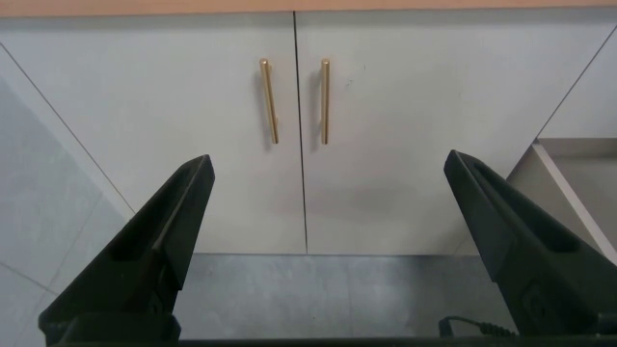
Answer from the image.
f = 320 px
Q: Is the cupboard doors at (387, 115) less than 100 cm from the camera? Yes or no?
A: yes
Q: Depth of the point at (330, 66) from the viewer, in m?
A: 0.397
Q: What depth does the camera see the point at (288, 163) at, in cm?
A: 54.1
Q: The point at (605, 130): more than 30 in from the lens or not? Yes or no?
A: no
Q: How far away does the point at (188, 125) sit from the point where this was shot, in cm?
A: 47.8
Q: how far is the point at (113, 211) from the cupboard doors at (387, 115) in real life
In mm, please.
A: 619
